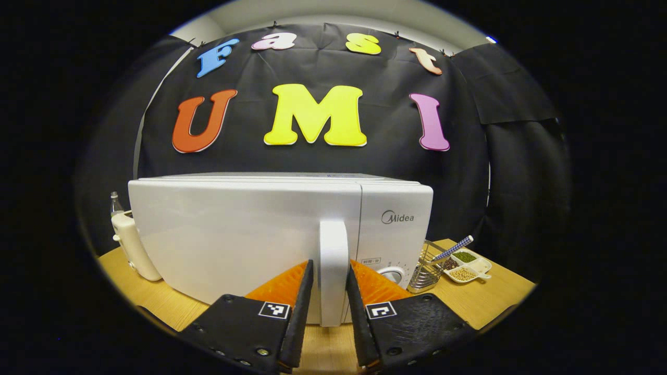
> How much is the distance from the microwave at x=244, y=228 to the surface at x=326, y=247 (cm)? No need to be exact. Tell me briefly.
As the crow flies, the microwave at x=244, y=228 to the surface at x=326, y=247 is 7 centimetres.
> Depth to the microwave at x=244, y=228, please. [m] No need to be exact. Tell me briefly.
The microwave at x=244, y=228 has a depth from the camera of 0.12 metres.
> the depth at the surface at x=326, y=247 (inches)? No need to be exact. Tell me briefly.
The range from the camera to the surface at x=326, y=247 is 4 inches.
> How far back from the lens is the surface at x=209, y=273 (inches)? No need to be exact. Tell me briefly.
In this image, the depth of the surface at x=209, y=273 is roughly 5 inches.
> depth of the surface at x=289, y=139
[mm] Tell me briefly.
The surface at x=289, y=139 has a depth from the camera of 509 millimetres.
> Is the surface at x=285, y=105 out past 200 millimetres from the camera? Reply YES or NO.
YES
